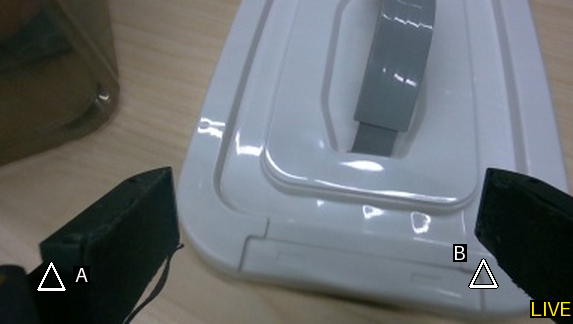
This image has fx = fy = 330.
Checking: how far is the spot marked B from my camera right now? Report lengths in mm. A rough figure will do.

122 mm

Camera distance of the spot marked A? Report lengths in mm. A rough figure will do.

56 mm

